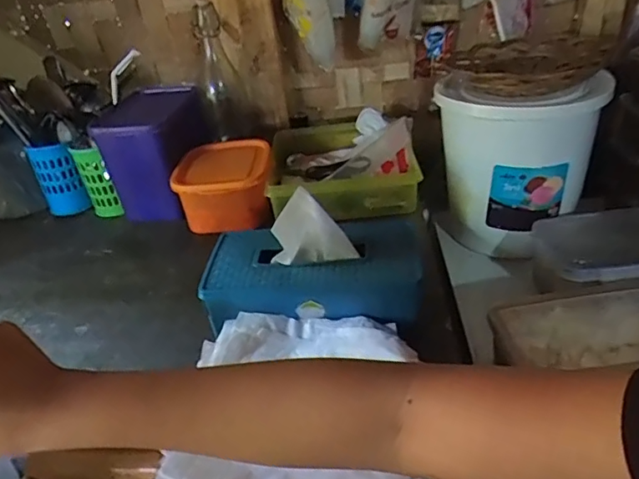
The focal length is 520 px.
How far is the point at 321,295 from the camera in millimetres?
552

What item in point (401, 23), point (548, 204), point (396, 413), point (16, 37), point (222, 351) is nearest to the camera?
point (396, 413)

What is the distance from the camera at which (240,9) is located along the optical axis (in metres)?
0.886

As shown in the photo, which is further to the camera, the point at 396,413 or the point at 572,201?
the point at 572,201

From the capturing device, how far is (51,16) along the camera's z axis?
95.9 centimetres

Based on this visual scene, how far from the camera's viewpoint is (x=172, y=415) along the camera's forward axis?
1.050ft

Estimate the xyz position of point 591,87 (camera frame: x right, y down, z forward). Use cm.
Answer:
(35.9, -20.1, 68.7)

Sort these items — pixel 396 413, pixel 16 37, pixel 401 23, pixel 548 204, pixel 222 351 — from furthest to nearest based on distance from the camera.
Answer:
pixel 16 37, pixel 401 23, pixel 548 204, pixel 222 351, pixel 396 413

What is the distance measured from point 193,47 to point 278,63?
0.574 ft

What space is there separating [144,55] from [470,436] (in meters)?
0.958

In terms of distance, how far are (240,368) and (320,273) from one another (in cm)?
23.7

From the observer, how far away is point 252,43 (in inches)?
36.19

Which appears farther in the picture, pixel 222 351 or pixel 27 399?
pixel 222 351

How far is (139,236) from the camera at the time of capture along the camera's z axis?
0.850 meters

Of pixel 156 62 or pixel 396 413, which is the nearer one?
pixel 396 413

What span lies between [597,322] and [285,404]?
1.497 ft

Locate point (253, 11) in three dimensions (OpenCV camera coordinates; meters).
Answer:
(-0.113, -0.390, 0.889)

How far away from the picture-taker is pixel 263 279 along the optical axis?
55.7 cm

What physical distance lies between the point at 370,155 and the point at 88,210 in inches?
19.90

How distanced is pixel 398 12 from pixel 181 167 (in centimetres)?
42.0

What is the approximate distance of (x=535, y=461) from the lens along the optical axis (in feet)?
0.838

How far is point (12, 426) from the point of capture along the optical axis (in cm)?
30.8

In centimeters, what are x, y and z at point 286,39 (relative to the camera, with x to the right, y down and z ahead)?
(-6.2, -37.0, 96.1)
